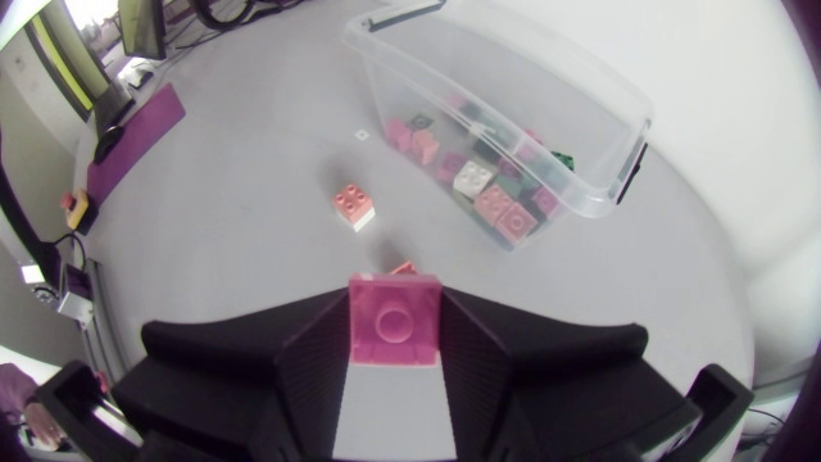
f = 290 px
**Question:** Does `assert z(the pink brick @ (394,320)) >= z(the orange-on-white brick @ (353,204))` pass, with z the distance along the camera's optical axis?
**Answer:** no

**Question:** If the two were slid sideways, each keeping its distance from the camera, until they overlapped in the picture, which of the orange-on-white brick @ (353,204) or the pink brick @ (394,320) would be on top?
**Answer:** the pink brick

